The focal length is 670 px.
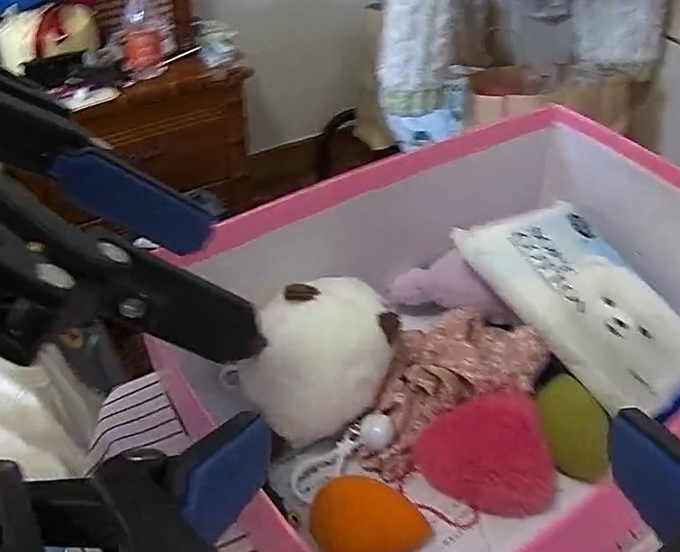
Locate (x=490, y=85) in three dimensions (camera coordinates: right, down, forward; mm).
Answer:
(274, -355, 1193)

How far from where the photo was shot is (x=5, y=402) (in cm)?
64.9

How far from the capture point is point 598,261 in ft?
1.17

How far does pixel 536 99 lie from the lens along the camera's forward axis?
1.06 m

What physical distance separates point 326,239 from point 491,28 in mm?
1350

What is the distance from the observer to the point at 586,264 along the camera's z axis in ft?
1.15

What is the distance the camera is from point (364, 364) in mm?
302

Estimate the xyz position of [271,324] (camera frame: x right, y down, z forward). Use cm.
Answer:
(-3.2, 2.2, 30.6)

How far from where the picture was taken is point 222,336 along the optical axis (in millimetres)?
164

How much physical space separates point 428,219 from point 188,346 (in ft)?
0.78

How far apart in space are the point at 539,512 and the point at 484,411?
0.190 feet

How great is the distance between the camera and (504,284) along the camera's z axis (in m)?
0.33

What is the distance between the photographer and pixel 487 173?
0.39 m

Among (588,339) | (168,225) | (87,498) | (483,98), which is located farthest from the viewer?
(483,98)

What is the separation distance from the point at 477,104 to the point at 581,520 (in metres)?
1.00

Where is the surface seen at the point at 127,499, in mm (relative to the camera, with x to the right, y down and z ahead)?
(-30, 30, 86)

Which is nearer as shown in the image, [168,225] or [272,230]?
[168,225]

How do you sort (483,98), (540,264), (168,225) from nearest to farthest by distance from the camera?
(168,225) < (540,264) < (483,98)

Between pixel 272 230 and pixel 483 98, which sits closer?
pixel 272 230

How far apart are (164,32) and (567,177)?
87.9 cm

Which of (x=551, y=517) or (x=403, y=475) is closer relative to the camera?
(x=551, y=517)

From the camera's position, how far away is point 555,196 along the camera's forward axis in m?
0.42

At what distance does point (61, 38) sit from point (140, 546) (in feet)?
3.77
